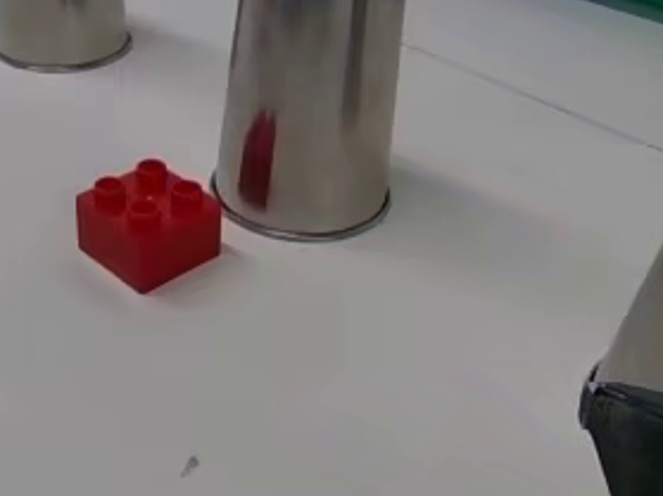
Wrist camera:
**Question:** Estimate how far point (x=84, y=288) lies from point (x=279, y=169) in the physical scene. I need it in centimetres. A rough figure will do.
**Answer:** 7 cm

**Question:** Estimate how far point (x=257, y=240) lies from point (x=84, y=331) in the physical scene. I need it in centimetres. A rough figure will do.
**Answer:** 7 cm

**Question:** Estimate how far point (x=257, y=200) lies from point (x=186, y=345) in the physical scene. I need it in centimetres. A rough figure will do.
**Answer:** 6 cm

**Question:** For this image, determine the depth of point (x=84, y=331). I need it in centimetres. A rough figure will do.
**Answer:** 25 cm

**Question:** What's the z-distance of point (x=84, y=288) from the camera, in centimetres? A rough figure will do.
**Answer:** 26 cm

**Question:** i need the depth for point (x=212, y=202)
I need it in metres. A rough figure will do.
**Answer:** 0.27 m

